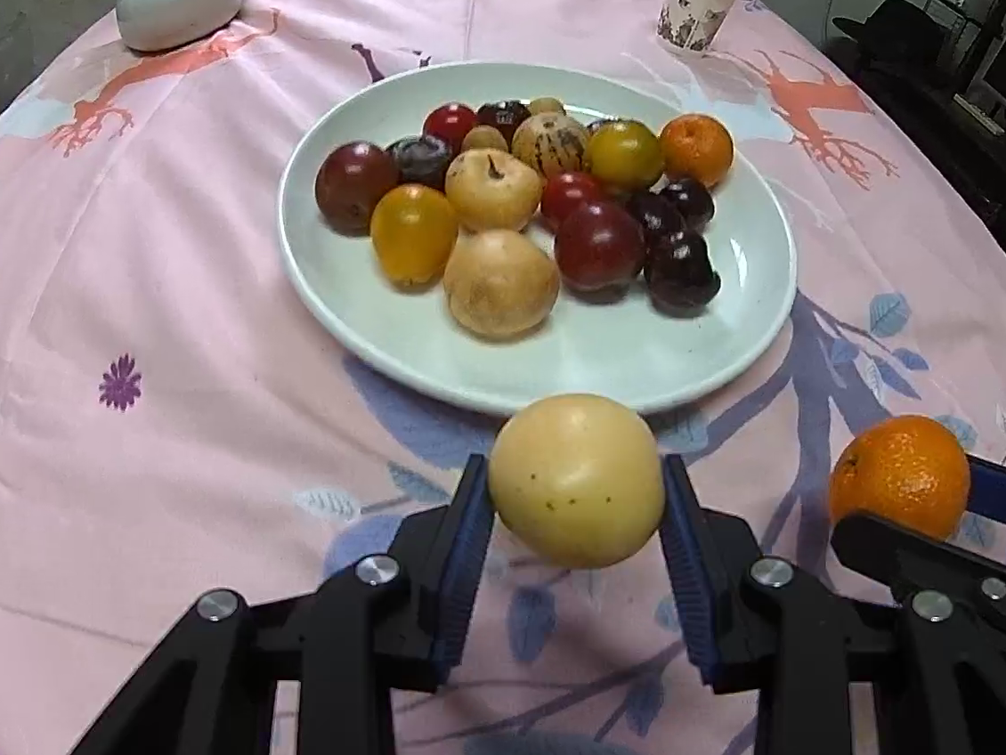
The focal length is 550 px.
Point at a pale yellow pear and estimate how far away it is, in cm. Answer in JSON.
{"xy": [575, 481], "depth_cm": 9.8}
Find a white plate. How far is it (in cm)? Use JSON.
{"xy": [751, 263], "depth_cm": 27.4}
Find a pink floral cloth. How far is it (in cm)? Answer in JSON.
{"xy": [128, 316], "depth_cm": 19.4}
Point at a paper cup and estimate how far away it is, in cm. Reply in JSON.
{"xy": [698, 9], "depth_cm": 43.2}
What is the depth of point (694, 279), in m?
0.24
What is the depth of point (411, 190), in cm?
21.9
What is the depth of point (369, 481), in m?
0.18
